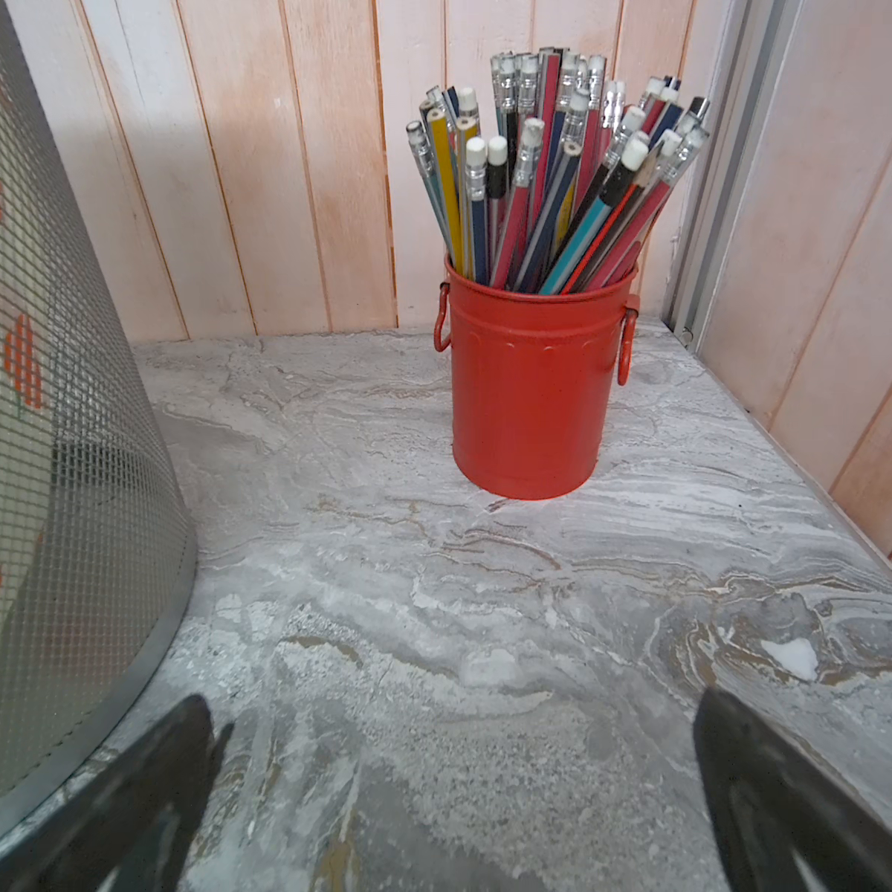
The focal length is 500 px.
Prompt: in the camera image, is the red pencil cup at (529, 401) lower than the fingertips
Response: No.

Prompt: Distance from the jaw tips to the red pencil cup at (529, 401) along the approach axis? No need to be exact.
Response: Approx. 17 cm.

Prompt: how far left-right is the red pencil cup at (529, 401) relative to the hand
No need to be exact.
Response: It's 3 cm to the right.

